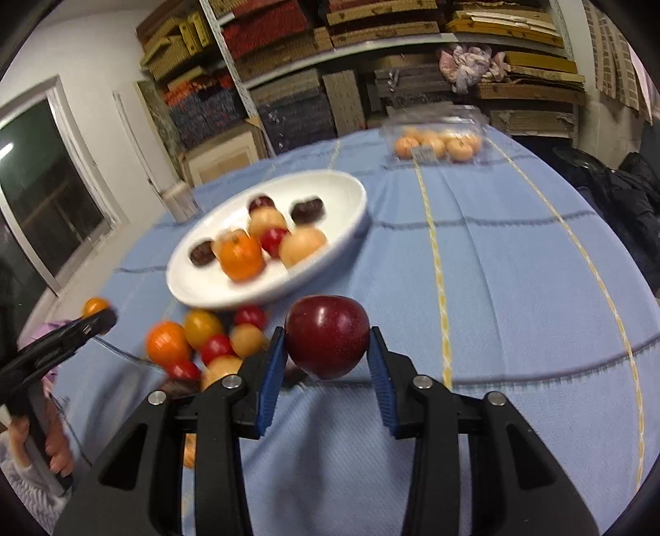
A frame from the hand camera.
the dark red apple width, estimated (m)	0.035
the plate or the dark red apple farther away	plate
